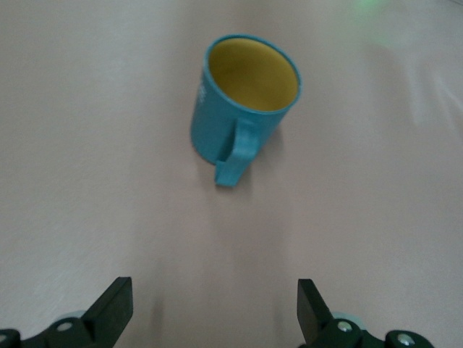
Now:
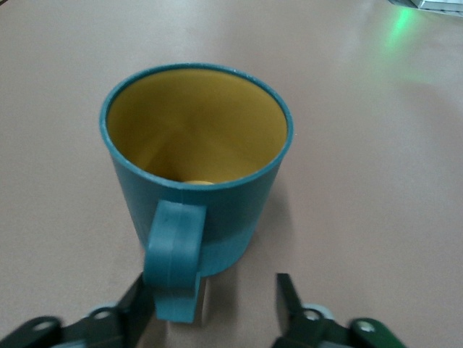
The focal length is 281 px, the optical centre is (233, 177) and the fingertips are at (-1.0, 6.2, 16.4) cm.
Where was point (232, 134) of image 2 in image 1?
[257, 79]
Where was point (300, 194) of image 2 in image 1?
[289, 124]
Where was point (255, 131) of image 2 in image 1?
[274, 79]
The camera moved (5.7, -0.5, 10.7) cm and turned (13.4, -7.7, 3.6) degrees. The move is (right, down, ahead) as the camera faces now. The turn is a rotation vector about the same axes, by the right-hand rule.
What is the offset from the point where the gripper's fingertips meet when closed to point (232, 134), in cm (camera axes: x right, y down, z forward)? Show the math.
In image 1: (257, 79)
Lens distortion: small
Without the rotation = (257, 79) rotated by (-13.4, 7.7, -3.6) degrees = (290, 145)
Parallax in x = 290 - 232 = 58 px
Pixels from centre = 290 - 233 = 57 px
Depth = (focal length · move right - pixels from centre · move ahead) / parallax = (281 · 5.7 - 57 · 10.7) / 58 = (1601.7 - 609.9) / 58 = 991.8 / 58 = 17.1 cm
Right of the camera = (x - centre x) · depth / focal length = (232 - 233) · 17.1 / 281 = -0.1 cm
Down from the camera = (y - centre y) · depth / focal length = (134 - 177) · 17.1 / 281 = -2.6 cm
Offset = (right, down, depth) - fingertips = (-0.1, -2.6, 17.1) - (-1.0, 6.2, 16.4) = (0.9, -8.8, 0.7) cm
Would closing now pinch that exact spot? no
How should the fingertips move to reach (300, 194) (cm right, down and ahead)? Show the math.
In image 1: (289, 124)
Lens distortion: small
Without the rotation = (289, 124) rotated by (-13.4, 7.7, -3.6) degrees = (327, 185)
Parallax in x = 327 - 300 = 27 px
Pixels from centre = 327 - 233 = 94 px
Depth = (focal length · move right - pixels from centre · move ahead) / parallax = (281 · 5.7 - 94 · 10.7) / 27 = (1601.7 - 1005.8) / 27 = 595.9 / 27 = 22.1 cm
Right of the camera = (x - centre x) · depth / focal length = (300 - 233) · 22.1 / 281 = 5.3 cm
Down from the camera = (y - centre y) · depth / focal length = (194 - 177) · 22.1 / 281 = 1.3 cm
Offset = (right, down, depth) - fingertips = (5.3, 1.3, 22.1) - (-1.0, 6.2, 16.4) = (6.3, -4.9, 5.7) cm
Would closing now pinch that exact spot? no
